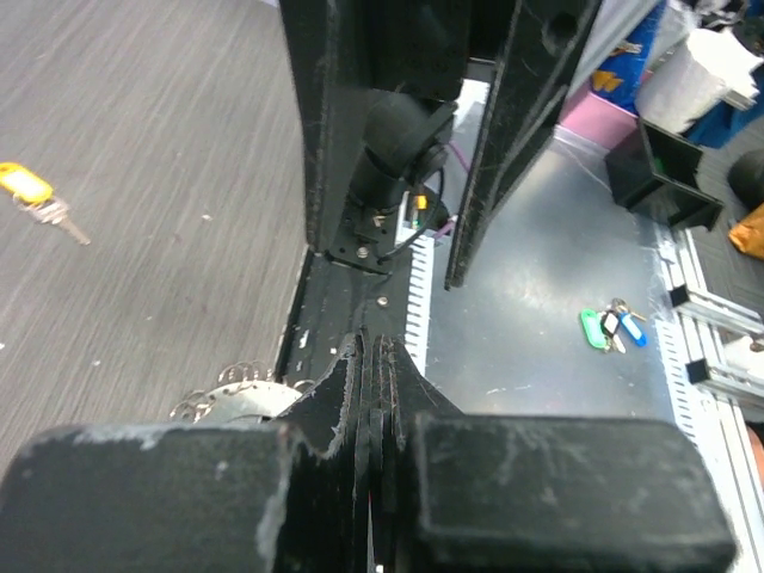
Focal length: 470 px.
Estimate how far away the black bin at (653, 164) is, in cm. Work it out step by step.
True size ~ 17.3 cm
Edge pixels: (609, 153), (721, 202)
Size in pixels = sqrt((721 - 609)**2 + (202 - 153)**2) = 122 px
Depth = focal length * true size / size in pixels = 470 * 17.3 / 122 = 66.6 cm
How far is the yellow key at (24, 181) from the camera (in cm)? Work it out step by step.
True size ~ 2.5 cm
Edge pixels: (14, 197), (31, 172)
Size in pixels = sqrt((31 - 14)**2 + (197 - 172)**2) = 30 px
Depth = focal length * true size / size in pixels = 470 * 2.5 / 30 = 39.2 cm
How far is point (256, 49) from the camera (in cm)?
56.1
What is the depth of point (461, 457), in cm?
3.4
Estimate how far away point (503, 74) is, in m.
0.128
